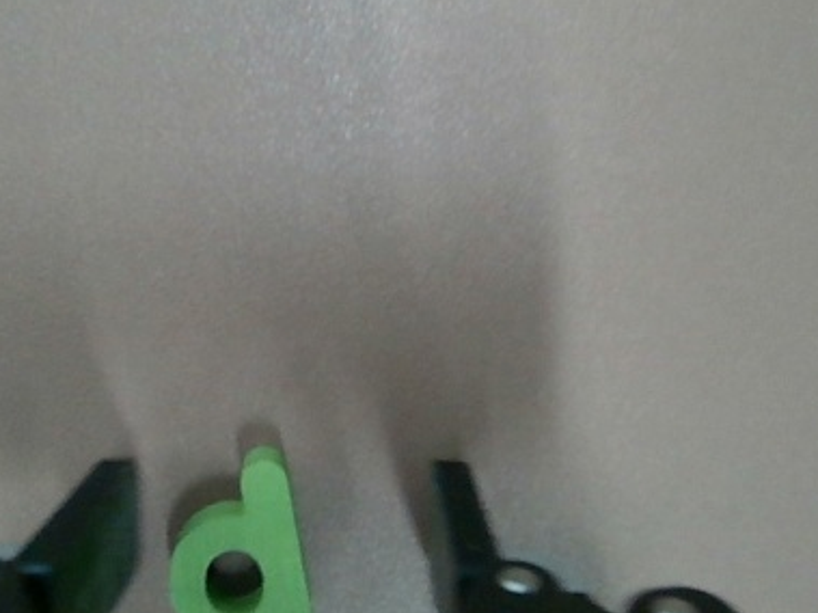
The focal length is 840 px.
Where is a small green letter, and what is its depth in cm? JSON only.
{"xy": [257, 603], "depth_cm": 15.0}
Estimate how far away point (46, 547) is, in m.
0.123
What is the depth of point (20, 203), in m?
0.152
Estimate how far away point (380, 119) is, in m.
0.153
